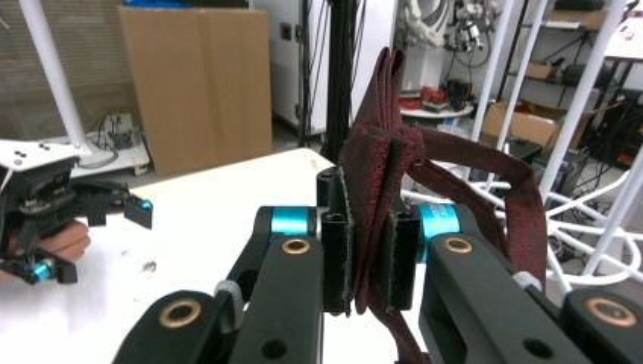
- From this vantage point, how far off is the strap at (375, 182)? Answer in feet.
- about 0.3 ft
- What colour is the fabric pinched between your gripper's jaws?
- Dark red
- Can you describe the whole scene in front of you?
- You are holding a folded, looped strip of fabric between your black gripper jaws above a pale table. Another black gripper device with a hand at it is on the left. Behind the table is a cluttered workspace with boxes, white poles, coiled white tubing and shelves.
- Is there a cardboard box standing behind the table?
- Yes, a large cardboard box stands behind the table.
